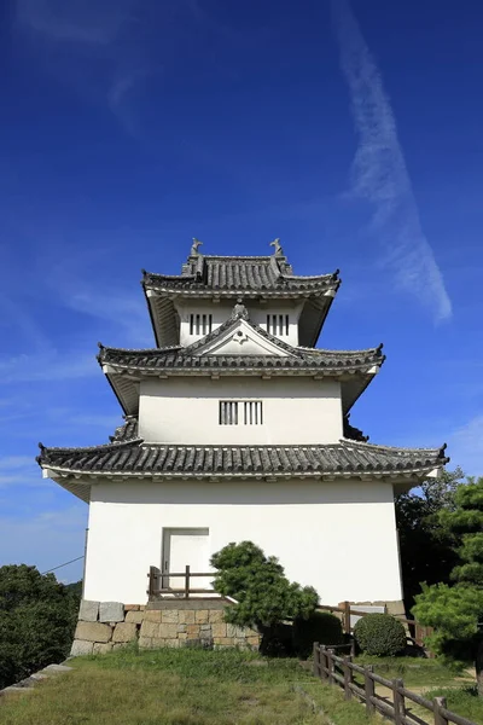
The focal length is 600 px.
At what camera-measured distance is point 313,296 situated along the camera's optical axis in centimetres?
2150

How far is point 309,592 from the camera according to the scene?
14.2m

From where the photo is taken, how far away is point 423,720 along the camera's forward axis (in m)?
8.83

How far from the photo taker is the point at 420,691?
11.6 m

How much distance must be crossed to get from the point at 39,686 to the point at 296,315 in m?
14.4

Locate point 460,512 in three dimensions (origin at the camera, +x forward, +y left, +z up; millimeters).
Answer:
(10969, -3976, -2727)

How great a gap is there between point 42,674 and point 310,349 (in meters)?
12.3

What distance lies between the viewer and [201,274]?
22547 millimetres

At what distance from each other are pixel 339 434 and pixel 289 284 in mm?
6008

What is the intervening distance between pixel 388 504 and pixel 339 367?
4.33m

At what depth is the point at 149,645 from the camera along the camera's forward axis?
49.4 ft

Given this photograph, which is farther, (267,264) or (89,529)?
(267,264)

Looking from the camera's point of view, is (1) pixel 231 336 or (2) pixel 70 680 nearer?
(2) pixel 70 680

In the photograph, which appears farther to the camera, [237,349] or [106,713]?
[237,349]

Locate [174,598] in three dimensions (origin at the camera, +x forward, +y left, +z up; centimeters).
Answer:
(1546, 171, -604)

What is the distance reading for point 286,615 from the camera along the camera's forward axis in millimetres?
13773

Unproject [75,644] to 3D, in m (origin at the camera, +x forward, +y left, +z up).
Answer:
(15.77, 4.33, -7.35)

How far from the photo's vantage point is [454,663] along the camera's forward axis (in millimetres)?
10422

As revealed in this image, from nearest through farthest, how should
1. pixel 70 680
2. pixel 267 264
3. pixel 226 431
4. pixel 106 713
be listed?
pixel 106 713 → pixel 70 680 → pixel 226 431 → pixel 267 264

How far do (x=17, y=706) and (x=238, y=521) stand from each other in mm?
8356

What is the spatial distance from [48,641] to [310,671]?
27995 millimetres

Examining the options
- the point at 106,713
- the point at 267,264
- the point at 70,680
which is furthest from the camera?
the point at 267,264

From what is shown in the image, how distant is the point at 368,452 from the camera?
59.7 feet
